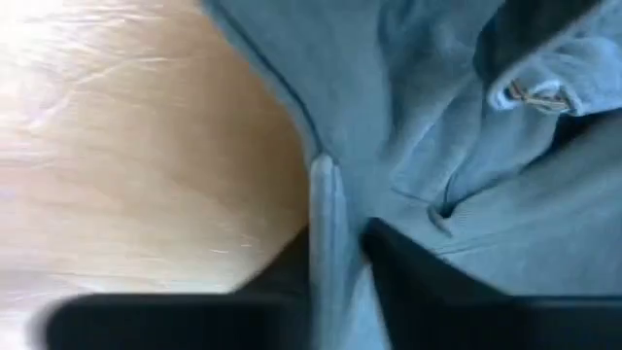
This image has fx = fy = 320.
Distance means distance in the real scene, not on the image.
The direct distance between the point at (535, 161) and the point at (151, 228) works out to 14 cm.
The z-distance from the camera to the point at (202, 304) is 3 cm.
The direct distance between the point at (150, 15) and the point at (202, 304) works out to 7 cm.
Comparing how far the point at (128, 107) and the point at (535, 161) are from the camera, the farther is the point at (535, 161).
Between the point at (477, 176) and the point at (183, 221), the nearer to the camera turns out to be the point at (183, 221).
